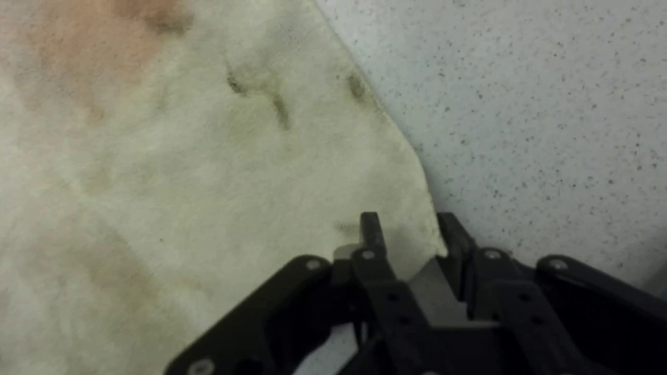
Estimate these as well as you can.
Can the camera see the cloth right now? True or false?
true

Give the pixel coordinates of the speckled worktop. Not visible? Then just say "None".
x=547, y=130

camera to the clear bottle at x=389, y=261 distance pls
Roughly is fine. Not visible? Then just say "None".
None

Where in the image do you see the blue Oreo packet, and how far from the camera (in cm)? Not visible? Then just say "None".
None

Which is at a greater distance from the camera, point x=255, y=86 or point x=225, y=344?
point x=255, y=86

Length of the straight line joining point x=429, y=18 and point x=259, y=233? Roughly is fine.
14 cm

